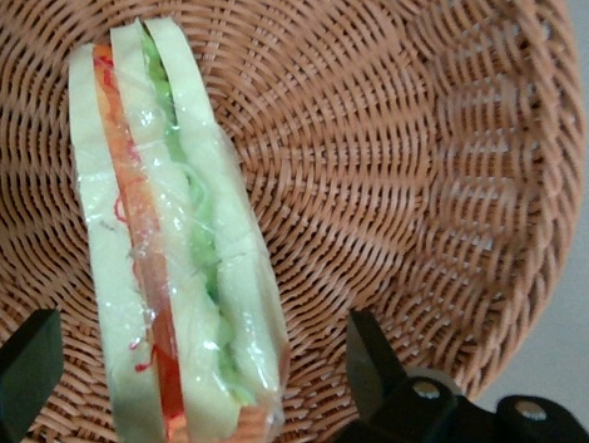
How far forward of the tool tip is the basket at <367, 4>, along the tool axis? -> 6.2cm.
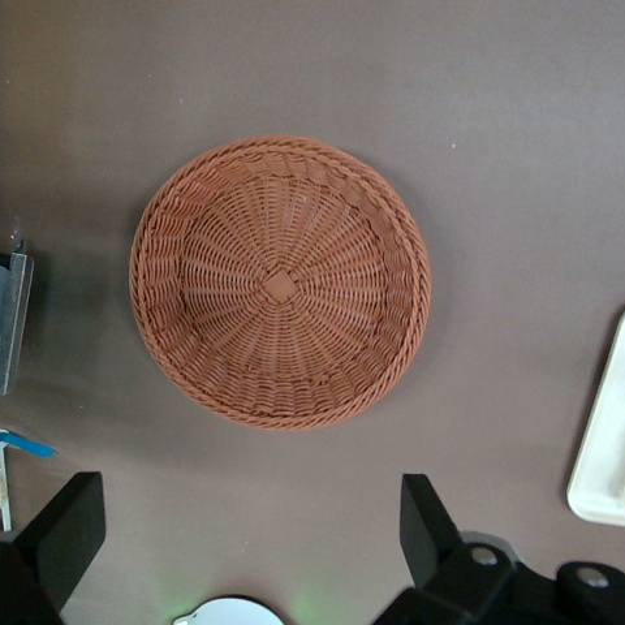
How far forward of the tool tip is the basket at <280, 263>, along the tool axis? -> 36.5cm.
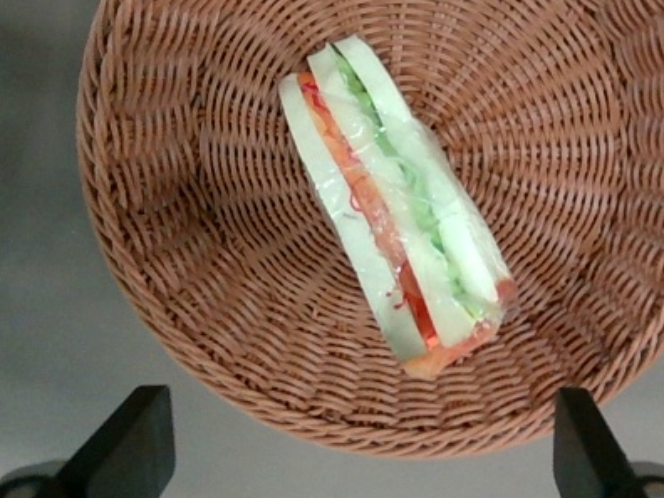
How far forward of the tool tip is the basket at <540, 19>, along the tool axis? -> 15.7cm.
